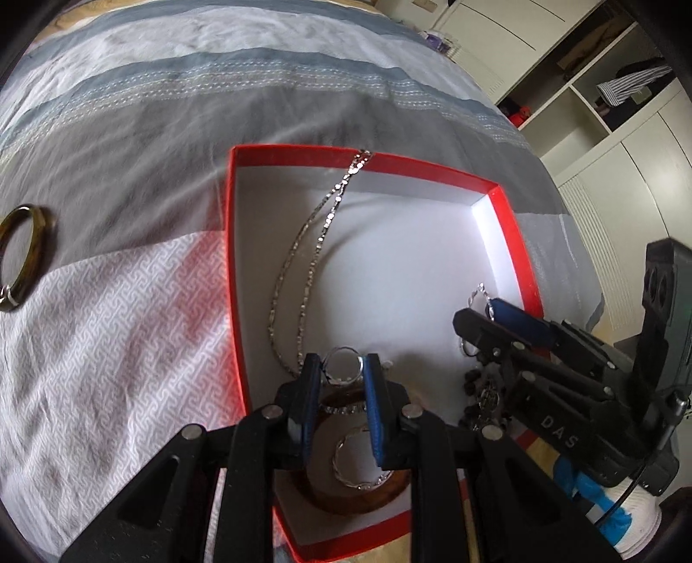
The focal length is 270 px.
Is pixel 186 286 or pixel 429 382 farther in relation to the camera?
pixel 429 382

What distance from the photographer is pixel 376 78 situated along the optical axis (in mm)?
254

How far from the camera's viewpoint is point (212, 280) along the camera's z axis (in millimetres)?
125

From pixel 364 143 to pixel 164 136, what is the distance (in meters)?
0.158

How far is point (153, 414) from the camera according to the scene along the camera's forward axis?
0.303 ft

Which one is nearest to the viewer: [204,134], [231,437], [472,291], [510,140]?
[231,437]

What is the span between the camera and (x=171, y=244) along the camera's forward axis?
12.0cm

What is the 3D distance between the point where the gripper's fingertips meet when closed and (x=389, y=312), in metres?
0.044

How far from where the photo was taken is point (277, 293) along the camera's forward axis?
0.134 metres

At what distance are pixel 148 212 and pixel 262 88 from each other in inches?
6.15

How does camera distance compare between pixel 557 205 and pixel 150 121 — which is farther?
pixel 557 205

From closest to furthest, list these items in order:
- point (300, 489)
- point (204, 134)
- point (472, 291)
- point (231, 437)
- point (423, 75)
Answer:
point (231, 437), point (300, 489), point (204, 134), point (472, 291), point (423, 75)

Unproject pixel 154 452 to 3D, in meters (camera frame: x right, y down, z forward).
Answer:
(-0.090, 0.077, 0.085)

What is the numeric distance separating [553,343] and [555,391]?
76 mm

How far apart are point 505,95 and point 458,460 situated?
156.7cm

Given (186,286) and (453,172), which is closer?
(186,286)

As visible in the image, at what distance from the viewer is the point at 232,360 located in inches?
4.59

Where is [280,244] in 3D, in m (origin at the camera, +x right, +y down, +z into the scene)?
(-0.034, -0.026, 0.142)

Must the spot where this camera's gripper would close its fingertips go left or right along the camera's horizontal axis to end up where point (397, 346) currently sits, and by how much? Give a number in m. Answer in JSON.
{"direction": "right", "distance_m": 0.032}

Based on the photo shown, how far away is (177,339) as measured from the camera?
0.110 m

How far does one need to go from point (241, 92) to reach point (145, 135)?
0.302ft

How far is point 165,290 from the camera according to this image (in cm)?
11.3

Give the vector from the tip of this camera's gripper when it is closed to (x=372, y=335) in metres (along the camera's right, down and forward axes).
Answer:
(0.017, -0.010, 0.016)

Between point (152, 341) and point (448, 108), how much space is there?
0.443 m

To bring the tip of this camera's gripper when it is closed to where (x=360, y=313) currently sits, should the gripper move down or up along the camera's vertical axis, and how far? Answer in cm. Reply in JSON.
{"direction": "up", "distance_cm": 2.3}

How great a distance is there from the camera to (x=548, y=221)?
0.304 metres

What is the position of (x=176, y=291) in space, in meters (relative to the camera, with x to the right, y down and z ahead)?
(-0.084, 0.000, 0.115)
